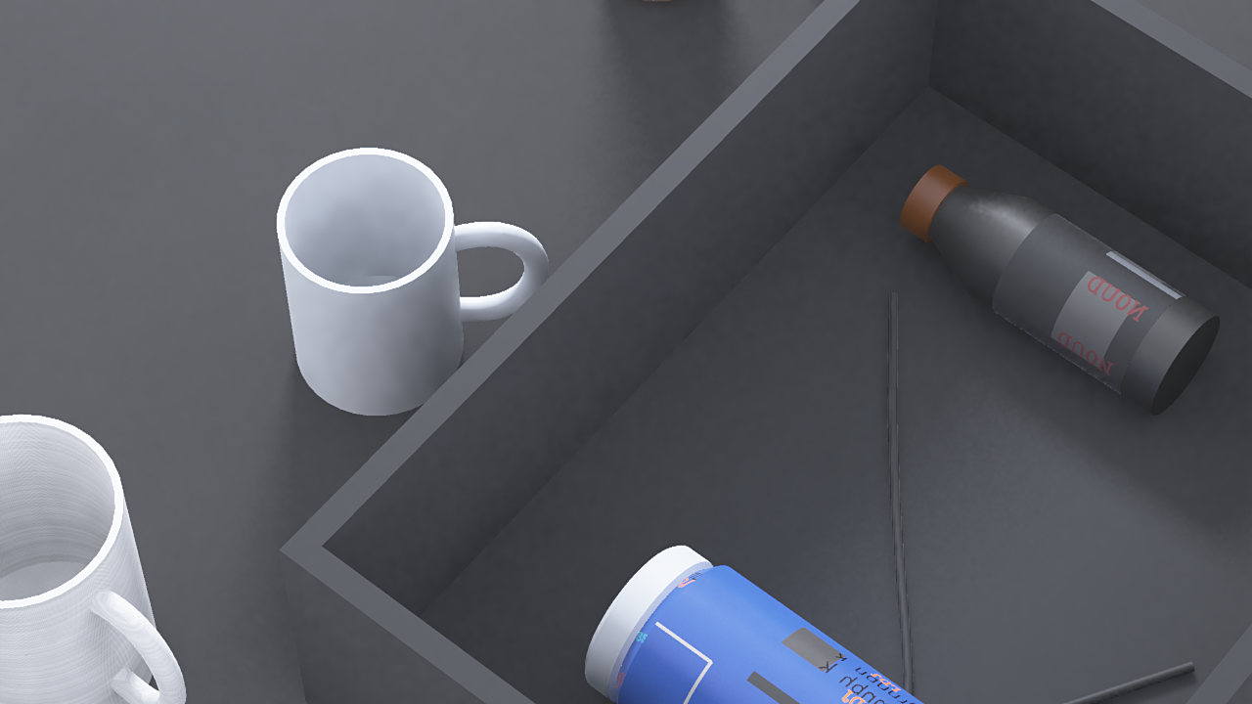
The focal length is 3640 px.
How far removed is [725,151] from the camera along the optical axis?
1.421m

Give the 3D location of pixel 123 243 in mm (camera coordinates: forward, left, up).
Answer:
(1535, 212, 46)

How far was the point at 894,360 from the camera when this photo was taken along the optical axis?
4.892 ft

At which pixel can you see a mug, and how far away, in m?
(380, 242), 1.500 m

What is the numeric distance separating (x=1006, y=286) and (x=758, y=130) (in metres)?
0.124

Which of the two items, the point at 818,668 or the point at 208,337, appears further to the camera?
the point at 208,337

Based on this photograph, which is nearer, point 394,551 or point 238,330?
point 394,551

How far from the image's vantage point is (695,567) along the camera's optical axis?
1372mm

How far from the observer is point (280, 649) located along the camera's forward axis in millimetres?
1431

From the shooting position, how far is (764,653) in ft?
4.397

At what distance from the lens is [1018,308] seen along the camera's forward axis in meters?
1.474

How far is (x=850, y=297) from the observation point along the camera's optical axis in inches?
59.54

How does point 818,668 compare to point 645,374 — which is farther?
point 645,374

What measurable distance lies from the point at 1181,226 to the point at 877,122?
5.32 inches

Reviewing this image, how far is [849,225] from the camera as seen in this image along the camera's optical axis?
5.026 feet

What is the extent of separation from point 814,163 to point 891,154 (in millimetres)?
55

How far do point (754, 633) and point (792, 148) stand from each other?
0.231 m

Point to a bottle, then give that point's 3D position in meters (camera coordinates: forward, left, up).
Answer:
(1064,287), at (1.461, -0.176, 0.026)

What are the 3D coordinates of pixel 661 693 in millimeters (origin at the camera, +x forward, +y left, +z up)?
(1348, -13, -126)
